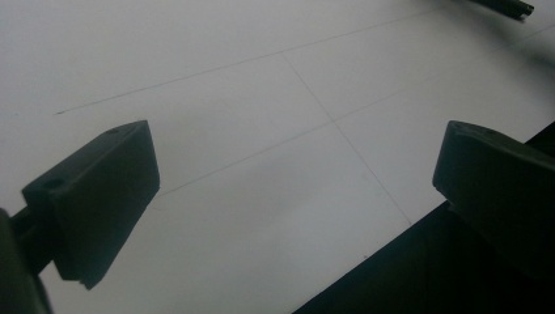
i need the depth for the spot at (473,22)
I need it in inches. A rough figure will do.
Close to 15 inches.
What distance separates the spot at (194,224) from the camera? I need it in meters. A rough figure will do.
The spot at (194,224) sits about 0.19 meters away.
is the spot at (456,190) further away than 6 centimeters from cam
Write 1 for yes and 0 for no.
1
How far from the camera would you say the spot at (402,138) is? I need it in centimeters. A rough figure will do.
Close to 26 centimeters.
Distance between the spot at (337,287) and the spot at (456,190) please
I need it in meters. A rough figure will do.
That's roughly 0.13 meters.
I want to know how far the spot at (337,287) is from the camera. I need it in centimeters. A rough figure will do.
About 19 centimeters from the camera.
